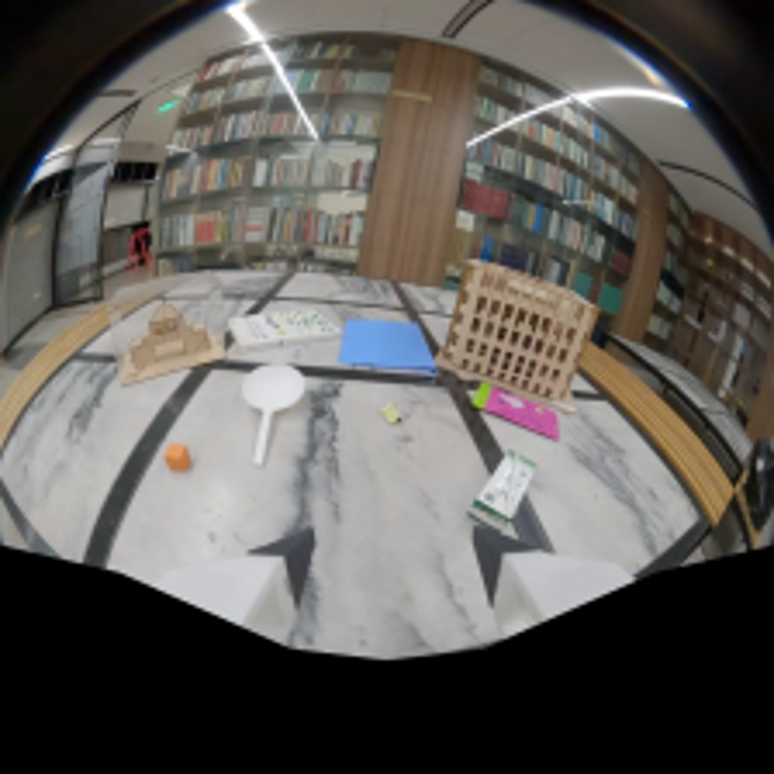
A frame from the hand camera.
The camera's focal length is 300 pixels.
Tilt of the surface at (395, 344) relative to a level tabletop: 3°
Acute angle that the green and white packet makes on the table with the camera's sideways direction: 51°
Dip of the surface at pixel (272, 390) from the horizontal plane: 15°
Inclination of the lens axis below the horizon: 30°
